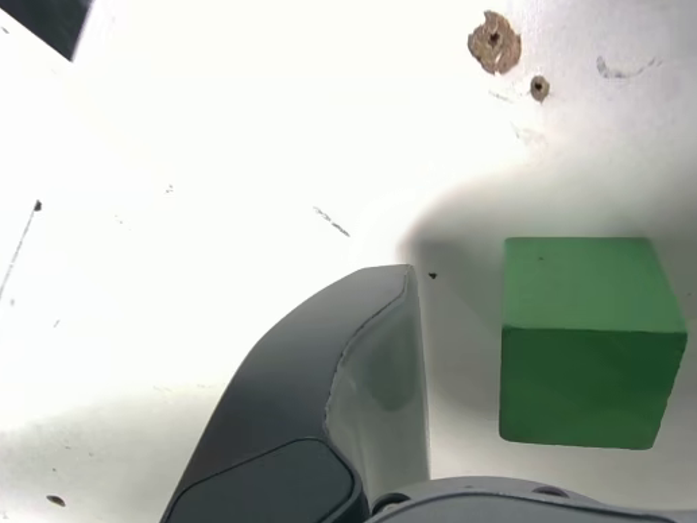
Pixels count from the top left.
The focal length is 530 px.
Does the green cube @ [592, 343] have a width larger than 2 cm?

Yes.

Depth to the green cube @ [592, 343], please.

Approx. 0.115 m.

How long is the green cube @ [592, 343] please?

Approx. 0.055 m.

